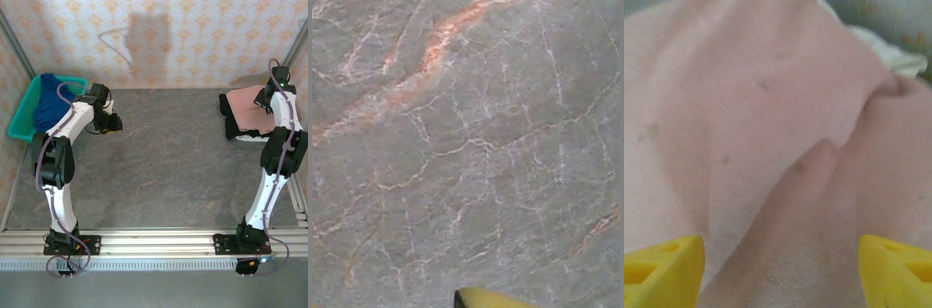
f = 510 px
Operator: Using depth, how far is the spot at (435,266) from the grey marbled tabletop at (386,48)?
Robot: Approx. 8.4 cm
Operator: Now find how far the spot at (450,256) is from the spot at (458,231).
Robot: Approx. 1.1 cm
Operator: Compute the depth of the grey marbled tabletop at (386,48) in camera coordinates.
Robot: Approx. 16.7 cm
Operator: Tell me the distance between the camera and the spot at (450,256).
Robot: Approx. 19.9 cm
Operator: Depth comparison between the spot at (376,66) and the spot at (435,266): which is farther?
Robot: The spot at (435,266)
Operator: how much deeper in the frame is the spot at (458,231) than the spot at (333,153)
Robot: Approx. 3.0 cm
